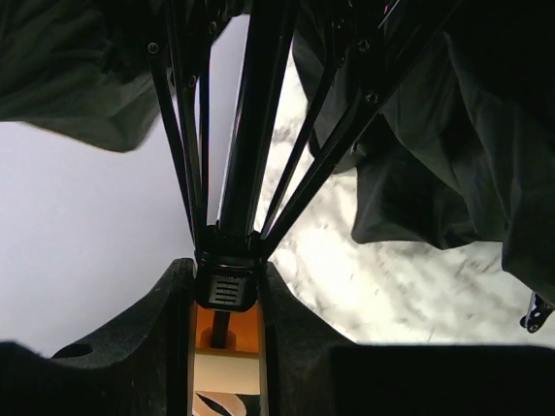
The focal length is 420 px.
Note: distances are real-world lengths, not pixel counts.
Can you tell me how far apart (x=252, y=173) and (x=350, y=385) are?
0.090 metres

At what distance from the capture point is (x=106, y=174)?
1.895 feet

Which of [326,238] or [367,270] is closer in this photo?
[367,270]

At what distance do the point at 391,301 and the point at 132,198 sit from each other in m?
0.435

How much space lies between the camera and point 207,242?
127 millimetres

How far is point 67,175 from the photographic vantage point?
55.5cm

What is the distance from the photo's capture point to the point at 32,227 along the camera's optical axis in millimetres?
558

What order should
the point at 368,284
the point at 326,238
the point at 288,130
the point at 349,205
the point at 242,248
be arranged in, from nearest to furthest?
the point at 242,248 < the point at 368,284 < the point at 349,205 < the point at 326,238 < the point at 288,130

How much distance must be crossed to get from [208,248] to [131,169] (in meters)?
0.505

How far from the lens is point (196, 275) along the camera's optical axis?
12.9cm

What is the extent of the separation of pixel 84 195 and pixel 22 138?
108mm

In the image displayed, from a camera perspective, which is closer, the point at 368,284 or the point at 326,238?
the point at 368,284

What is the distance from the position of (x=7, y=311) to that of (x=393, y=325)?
56.0 cm

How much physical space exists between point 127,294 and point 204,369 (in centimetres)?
56.9

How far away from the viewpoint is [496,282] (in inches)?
8.93

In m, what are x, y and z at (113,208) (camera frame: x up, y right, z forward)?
(-0.001, -0.241, 0.598)

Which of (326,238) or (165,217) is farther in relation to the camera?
(165,217)

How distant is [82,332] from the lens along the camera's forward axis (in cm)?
64.4

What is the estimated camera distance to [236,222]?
12.5 centimetres

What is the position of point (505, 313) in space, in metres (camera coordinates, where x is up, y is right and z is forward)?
(-0.054, 0.115, 0.222)

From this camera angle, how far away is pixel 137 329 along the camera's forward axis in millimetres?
82

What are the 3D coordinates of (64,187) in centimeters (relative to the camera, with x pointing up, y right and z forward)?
(2.8, -29.5, 55.9)

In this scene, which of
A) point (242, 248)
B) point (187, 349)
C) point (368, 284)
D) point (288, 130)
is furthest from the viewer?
point (288, 130)
